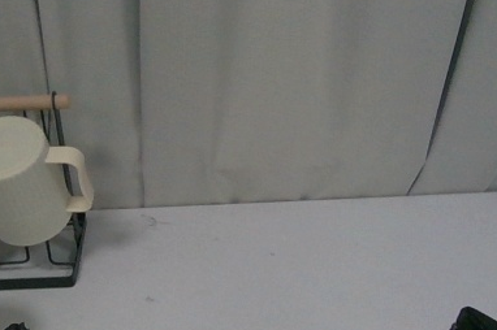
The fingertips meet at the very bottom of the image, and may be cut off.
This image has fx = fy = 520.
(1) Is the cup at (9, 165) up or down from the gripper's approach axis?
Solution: down
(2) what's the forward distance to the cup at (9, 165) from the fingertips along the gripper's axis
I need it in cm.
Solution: 31.1
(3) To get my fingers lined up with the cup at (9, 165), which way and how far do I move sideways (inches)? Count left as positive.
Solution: +5.8
